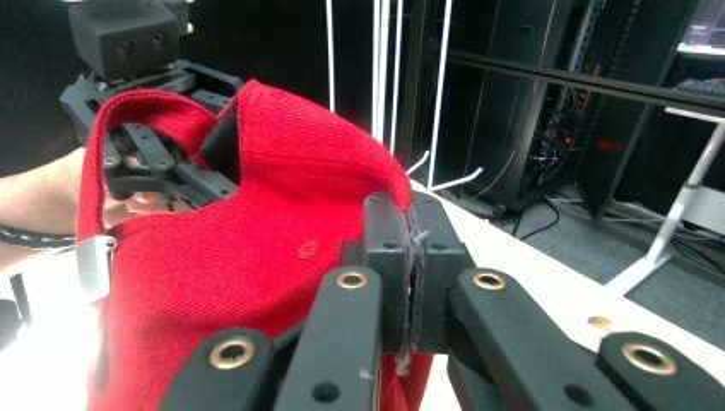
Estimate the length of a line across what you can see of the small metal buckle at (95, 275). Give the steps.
Actual size ≈ 1.9 cm
Opposite edges: (95, 237), (95, 300)
Size in pixels = 300 - 237 = 63 px
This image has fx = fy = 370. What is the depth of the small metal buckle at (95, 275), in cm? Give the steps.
Depth = focal length * actual size / size in pixels = 370 * 1.9 / 63 = 11.2 cm
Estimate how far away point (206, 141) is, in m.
0.178
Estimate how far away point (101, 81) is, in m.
0.200
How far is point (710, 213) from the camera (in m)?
1.401
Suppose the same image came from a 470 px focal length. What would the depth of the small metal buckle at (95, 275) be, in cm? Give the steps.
Depth = focal length * actual size / size in pixels = 470 * 1.9 / 63 = 14.2 cm
